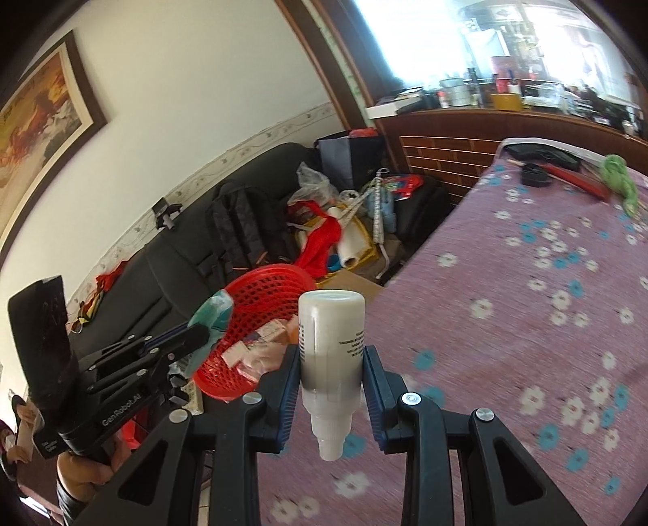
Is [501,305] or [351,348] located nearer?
[351,348]

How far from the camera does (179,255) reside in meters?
0.967

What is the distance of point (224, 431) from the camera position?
0.061 m

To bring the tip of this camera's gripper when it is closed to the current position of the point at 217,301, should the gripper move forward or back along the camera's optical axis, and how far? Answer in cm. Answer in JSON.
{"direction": "forward", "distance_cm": 5.7}

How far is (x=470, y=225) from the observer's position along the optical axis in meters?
0.311

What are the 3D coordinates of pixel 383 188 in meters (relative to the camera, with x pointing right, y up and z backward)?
(0.237, 0.419, -0.994)

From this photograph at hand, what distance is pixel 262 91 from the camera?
1070mm

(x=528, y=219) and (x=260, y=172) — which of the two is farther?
(x=260, y=172)

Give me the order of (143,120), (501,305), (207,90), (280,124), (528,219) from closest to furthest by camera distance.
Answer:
1. (501,305)
2. (528,219)
3. (143,120)
4. (207,90)
5. (280,124)

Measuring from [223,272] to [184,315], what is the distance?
307 mm

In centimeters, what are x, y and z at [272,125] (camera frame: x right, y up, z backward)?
(-32.3, 93.4, -120.3)

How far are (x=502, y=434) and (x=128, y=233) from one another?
1.484 metres

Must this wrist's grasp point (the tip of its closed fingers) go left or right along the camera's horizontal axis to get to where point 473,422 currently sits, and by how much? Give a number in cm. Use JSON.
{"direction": "right", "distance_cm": 4.7}

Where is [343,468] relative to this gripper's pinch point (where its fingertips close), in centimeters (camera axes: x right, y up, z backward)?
(1.2, -11.7, -3.9)

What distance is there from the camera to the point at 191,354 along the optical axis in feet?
0.581

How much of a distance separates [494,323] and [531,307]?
49 millimetres

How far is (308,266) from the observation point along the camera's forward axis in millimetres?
816

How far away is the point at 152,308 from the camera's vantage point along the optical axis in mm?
947

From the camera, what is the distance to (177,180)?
1052 mm

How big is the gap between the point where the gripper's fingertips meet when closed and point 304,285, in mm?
198

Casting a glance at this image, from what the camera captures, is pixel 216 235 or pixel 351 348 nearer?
pixel 351 348

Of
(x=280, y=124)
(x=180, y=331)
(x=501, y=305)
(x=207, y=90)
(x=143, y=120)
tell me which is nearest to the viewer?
(x=180, y=331)

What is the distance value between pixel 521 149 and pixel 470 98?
0.480 m

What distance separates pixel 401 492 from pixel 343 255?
2.328ft

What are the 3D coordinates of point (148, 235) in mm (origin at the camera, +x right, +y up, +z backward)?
(-947, 268, -1049)

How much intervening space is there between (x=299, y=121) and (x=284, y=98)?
18.4 centimetres

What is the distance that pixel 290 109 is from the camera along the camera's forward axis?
121.3cm
